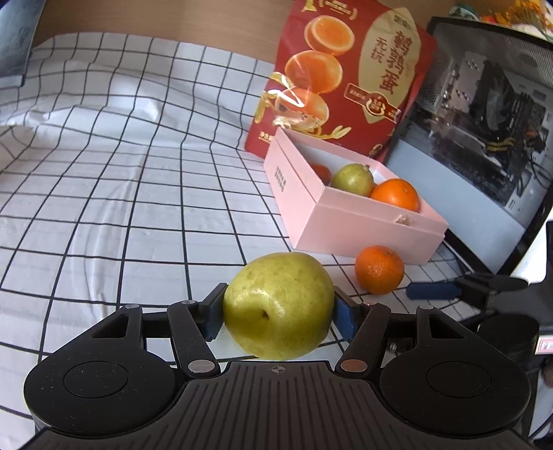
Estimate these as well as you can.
Point (290,188) vs point (434,317): is the first one farther from the camera? Return a boolean. true
Give me the depth of point (88,145). [cm] Tell me briefly. The camera is separated from point (88,145) by 27.0 cm.
Where along the depth axis is point (194,29), counting from the camera in cm? Tell me briefly. Relative to the camera, point (194,29) sits at a depth of 31.8 cm.
How far does the camera sit from point (478,168) in cm? Tell me briefly. Seen from the camera, point (478,168) lies at a depth of 32.7 cm.
Depth estimate for point (404,303), please. [cm] Tell me briefly. The depth of point (404,303) is 22.2 cm.
